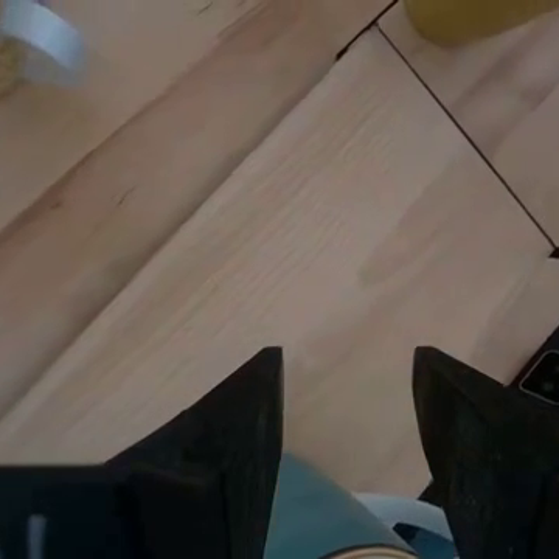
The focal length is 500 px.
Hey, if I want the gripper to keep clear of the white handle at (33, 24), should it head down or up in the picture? down
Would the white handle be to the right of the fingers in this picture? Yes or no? No.
